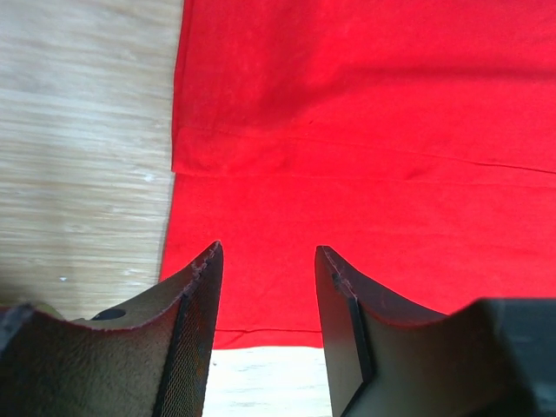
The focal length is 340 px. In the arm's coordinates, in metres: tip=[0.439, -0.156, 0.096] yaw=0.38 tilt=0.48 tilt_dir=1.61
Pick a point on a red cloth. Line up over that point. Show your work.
Red cloth: at (380, 130)
Spot straight below the gripper: (250, 186)
Error right in the picture ~ 0.084 m
Error up in the picture ~ 0.035 m
Picture right, in the arm's axes = (cos(yaw), sin(yaw)) = (cos(0.38), sin(0.38)) = (0.929, 0.371)
Picture up, in the arm's axes = (-sin(yaw), cos(yaw)) = (-0.371, 0.929)
Move = error right * picture right + error up * picture up = 0.084 * (0.929, 0.371) + 0.035 * (-0.371, 0.929) = (0.065, 0.064) m
Goal = tip + move = (0.439, -0.156) + (0.065, 0.064) = (0.504, -0.092) m
Distance to move = sqrt(0.065**2 + 0.064**2) = 0.091 m
Already lined up (within 0.02 m)? 0.091 >= 0.02, so no
